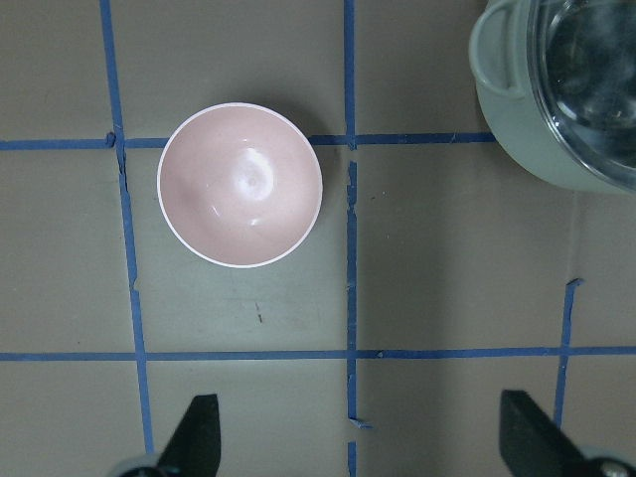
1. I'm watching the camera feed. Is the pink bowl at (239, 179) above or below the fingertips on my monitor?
above
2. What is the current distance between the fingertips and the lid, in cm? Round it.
approximately 41 cm
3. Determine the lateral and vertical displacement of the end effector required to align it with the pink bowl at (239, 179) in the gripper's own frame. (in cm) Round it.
left 10 cm and up 8 cm
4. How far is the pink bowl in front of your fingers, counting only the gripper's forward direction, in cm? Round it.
approximately 32 cm
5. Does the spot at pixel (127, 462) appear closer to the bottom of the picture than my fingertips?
yes
